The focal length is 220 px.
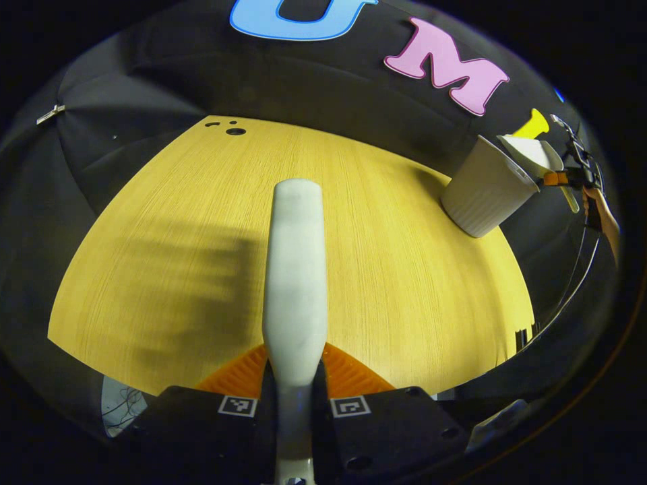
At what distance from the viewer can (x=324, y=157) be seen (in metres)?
0.520

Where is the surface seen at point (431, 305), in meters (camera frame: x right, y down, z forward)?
(0.191, 0.120, 0.327)

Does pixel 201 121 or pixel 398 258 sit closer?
pixel 398 258

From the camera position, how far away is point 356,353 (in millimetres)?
241

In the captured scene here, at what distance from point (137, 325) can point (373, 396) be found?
258 mm

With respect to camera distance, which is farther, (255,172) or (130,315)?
(255,172)

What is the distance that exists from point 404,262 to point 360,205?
6.09 inches

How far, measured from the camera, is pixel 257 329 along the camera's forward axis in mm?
219

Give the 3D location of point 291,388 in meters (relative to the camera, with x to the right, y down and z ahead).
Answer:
(-0.013, 0.088, 0.089)

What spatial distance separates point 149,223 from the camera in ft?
0.818

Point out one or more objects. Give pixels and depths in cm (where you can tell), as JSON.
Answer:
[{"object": "small broom", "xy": [296, 269], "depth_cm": 12.0}, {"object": "white dustpan", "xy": [528, 153]}, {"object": "white ribbed garbage bin", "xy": [484, 192]}]

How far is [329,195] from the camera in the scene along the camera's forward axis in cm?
42.1

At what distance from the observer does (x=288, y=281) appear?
116 millimetres

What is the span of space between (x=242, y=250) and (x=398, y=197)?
0.398 meters

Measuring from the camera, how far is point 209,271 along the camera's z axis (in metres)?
0.244

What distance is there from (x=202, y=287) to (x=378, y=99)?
0.687 metres

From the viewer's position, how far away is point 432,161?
699 millimetres

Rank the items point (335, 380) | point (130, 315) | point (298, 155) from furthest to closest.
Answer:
point (298, 155) → point (130, 315) → point (335, 380)
